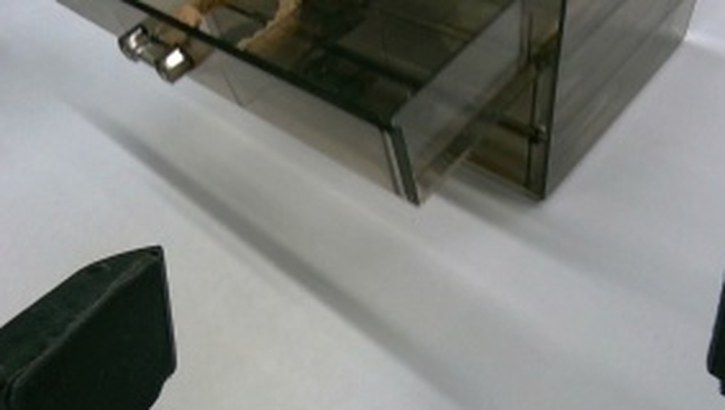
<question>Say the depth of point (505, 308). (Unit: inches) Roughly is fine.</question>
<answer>8</answer>
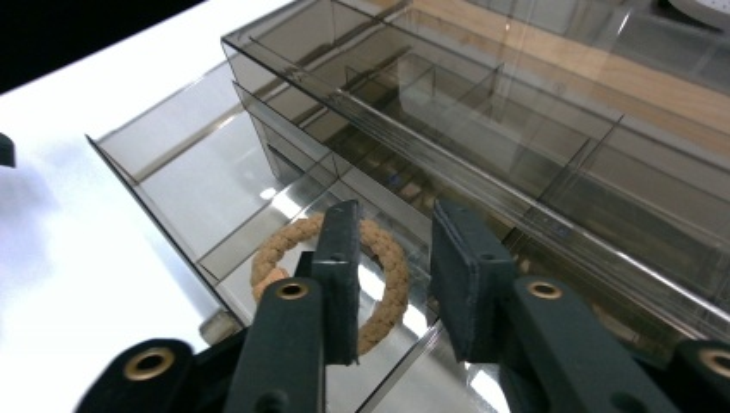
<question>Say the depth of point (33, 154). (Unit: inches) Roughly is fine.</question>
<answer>12</answer>
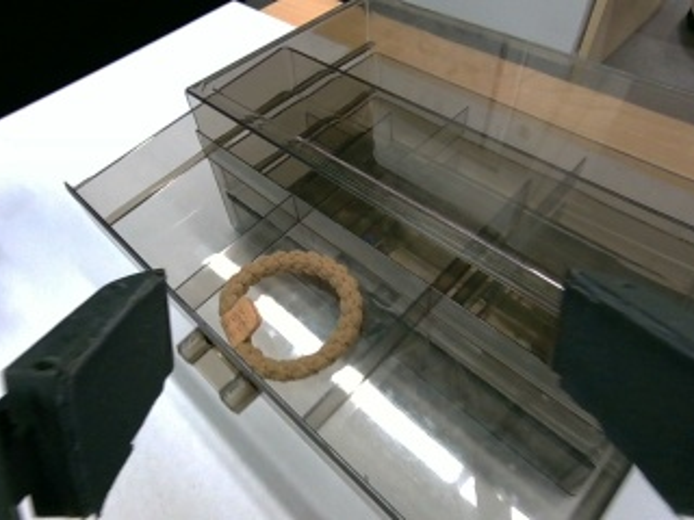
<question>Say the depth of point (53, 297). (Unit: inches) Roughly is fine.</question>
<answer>11</answer>
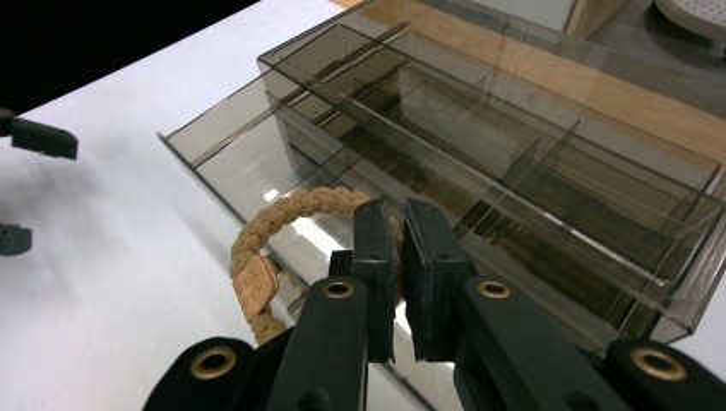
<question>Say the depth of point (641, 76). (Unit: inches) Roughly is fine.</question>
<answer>8</answer>
